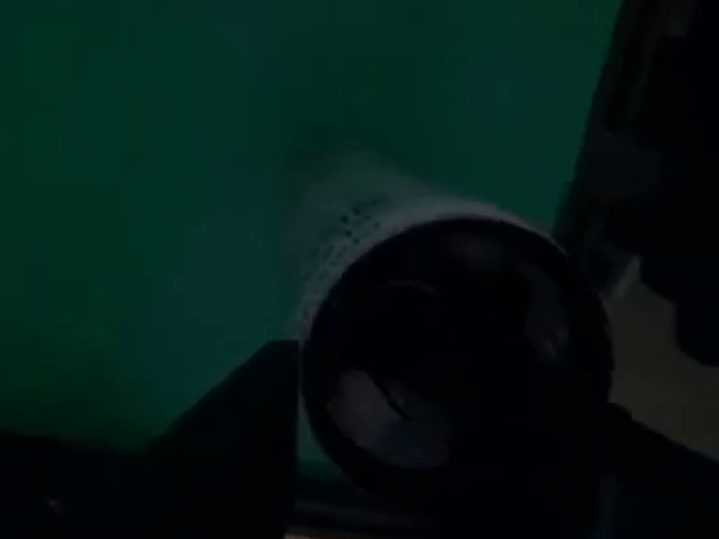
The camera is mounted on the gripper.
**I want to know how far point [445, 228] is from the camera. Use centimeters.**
10.2 cm from the camera.

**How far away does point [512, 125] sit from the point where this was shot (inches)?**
Somewhere near 10.3 in.

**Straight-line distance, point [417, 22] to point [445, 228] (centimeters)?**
Best guess: 16.9 cm.

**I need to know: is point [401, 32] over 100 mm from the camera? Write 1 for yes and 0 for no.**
1

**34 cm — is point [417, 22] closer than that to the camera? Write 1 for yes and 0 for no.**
1

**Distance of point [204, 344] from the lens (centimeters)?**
About 27.2 cm from the camera.

